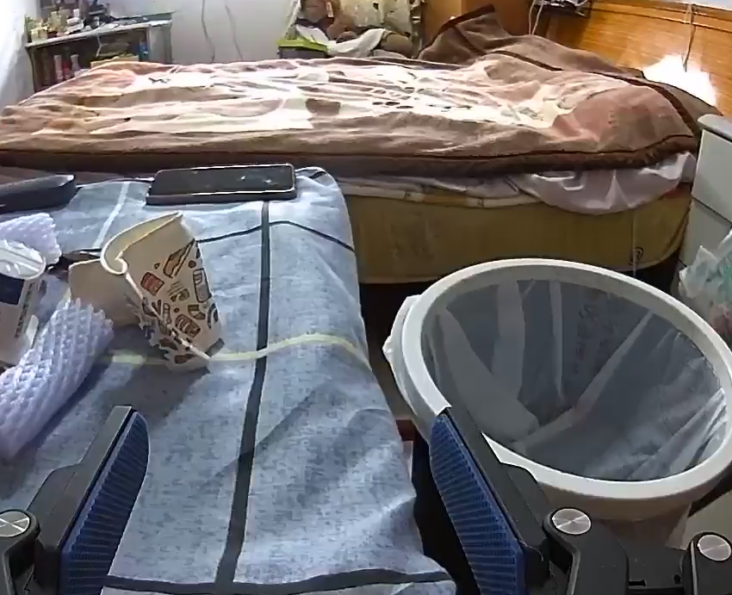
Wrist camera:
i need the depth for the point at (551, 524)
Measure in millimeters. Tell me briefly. The distance from the camera to the point at (551, 524) is 79 mm.
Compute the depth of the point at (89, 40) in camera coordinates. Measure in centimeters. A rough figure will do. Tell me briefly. The point at (89, 40) appears at a camera distance of 228 cm.
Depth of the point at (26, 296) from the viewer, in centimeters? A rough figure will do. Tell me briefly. From where the picture was taken, the point at (26, 296) is about 28 cm away.
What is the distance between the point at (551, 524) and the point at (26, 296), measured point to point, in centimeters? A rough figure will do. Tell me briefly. A string stretched from the point at (551, 524) to the point at (26, 296) would measure 31 cm.
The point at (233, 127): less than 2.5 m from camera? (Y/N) Y
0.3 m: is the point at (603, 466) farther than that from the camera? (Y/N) Y
